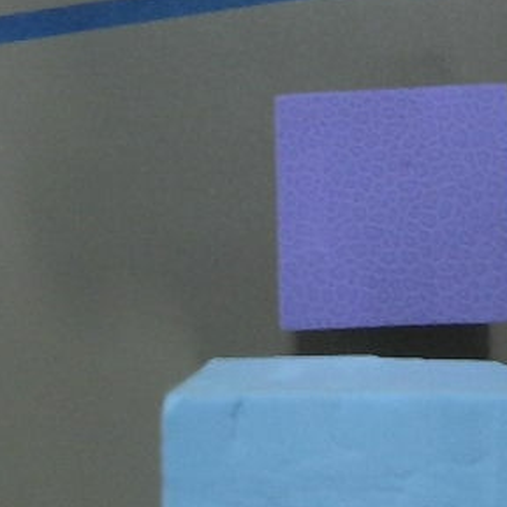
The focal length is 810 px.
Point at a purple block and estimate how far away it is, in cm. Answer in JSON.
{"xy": [395, 180], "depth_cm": 20.5}
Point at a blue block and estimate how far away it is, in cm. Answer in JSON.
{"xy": [305, 462], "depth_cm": 12.1}
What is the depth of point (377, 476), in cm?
12.0
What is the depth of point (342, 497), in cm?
12.0
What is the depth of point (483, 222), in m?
0.202
